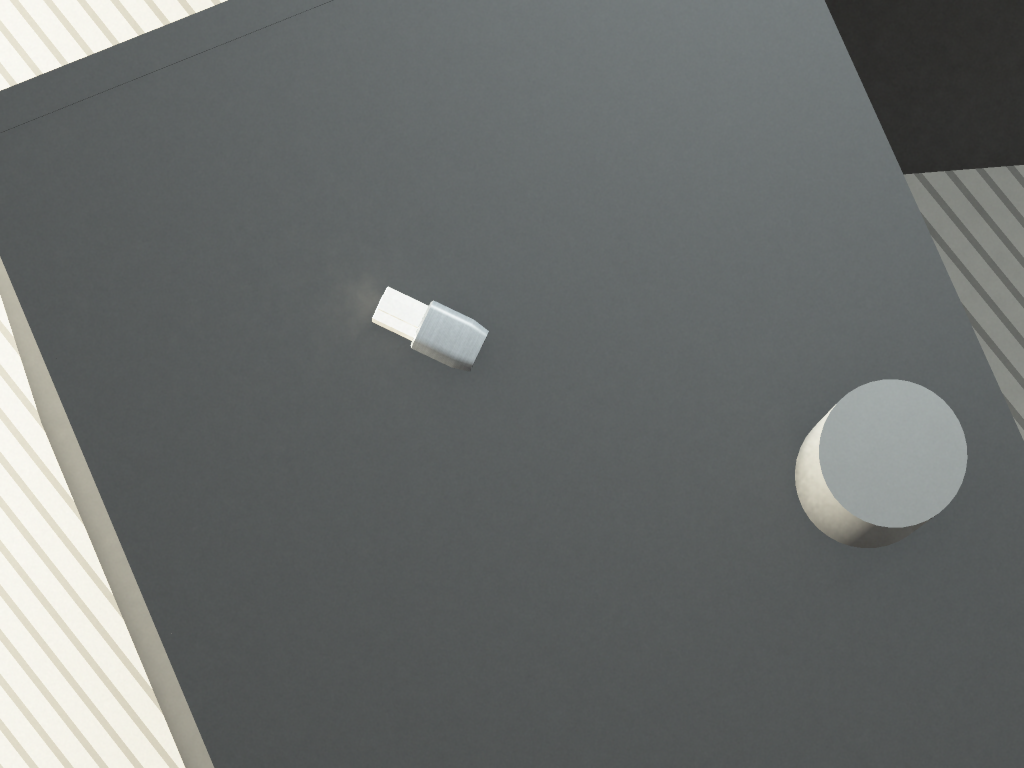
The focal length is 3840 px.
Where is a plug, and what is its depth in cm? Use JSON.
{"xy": [432, 329], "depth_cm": 124.6}
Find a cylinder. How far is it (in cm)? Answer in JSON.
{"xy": [881, 463], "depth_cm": 120.8}
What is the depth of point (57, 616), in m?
1.844
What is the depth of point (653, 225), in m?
1.269
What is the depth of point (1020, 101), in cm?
176.9
